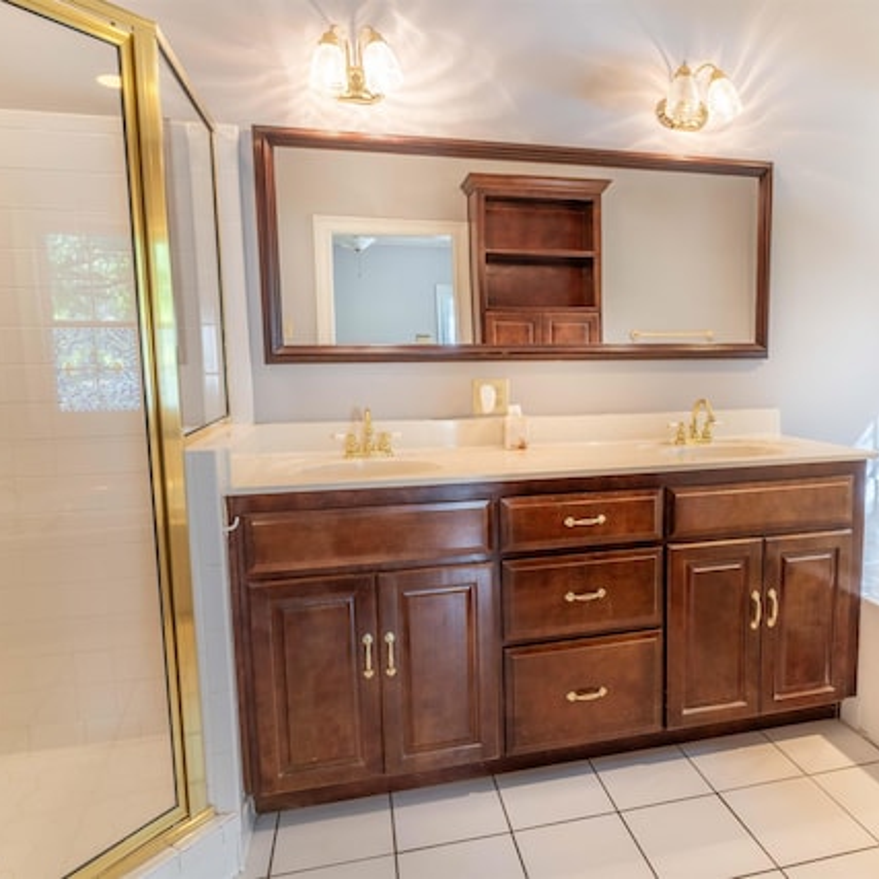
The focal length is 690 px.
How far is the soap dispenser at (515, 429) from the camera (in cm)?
216.6
